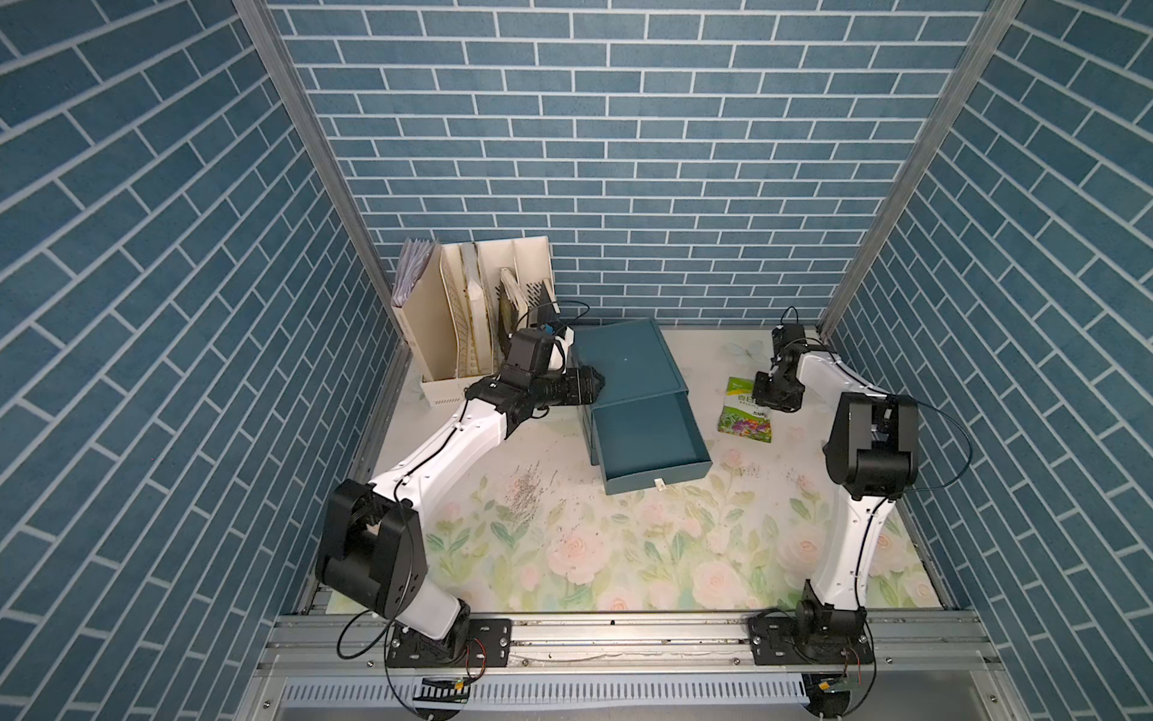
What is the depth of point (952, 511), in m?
0.831
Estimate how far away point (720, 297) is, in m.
1.197
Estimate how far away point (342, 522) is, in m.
0.441
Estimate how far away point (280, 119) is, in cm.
79.1
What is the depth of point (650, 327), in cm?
93.6
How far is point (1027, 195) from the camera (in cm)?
68.6
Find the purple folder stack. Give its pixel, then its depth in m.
(416, 254), 0.958 m
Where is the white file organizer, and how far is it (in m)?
(452, 315), 1.041 m
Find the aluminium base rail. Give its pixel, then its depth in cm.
(559, 667), 73.8 cm
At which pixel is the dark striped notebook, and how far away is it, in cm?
(537, 292), 117.5 cm
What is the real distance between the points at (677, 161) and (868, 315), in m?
0.612
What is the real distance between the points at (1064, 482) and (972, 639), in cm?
34.8
